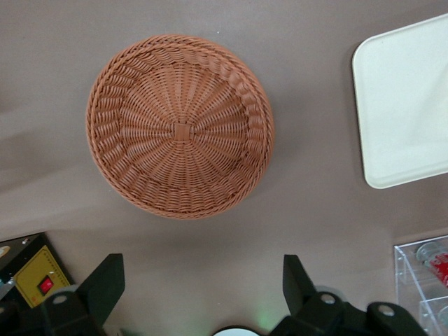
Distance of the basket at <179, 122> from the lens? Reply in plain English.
The depth of the basket at <179, 122> is 45.3 cm.
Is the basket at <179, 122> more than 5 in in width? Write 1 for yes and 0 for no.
1
